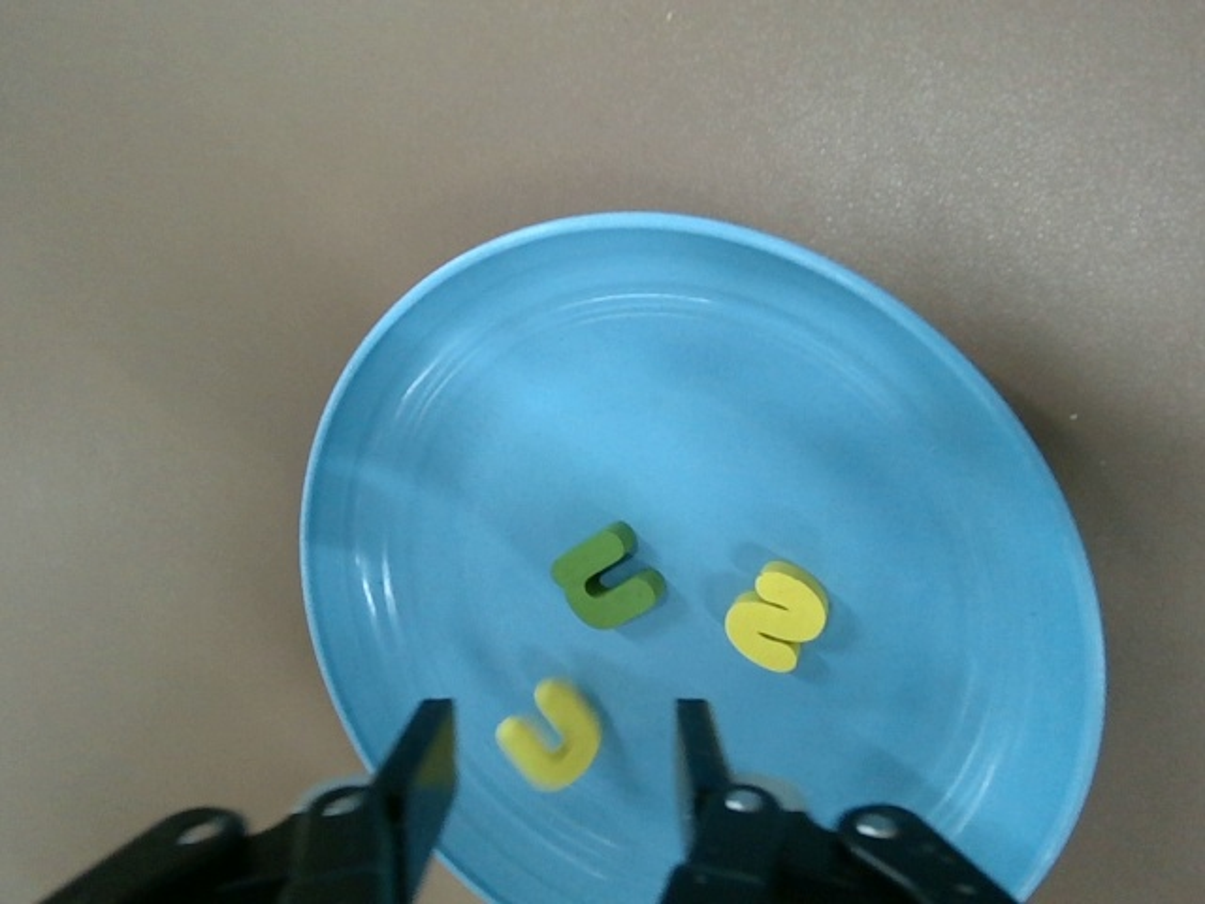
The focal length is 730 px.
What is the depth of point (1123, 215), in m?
0.138
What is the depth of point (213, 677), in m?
0.273
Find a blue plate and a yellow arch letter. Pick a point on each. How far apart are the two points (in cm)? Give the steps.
Blue plate: pixel (658, 377), depth ≈ 17.5 cm
Yellow arch letter: pixel (578, 741), depth ≈ 20.4 cm
Difference across the image ≈ 10.0 cm
Depth difference = 20.4 - 17.5 = 2.9 cm
Straight-line distance = √(difference across the image² + depth difference²) = √(10.0² + 2.9²) = 10.4 cm
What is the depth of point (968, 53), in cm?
14.1
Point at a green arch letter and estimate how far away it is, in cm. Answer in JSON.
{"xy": [586, 562], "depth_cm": 18.9}
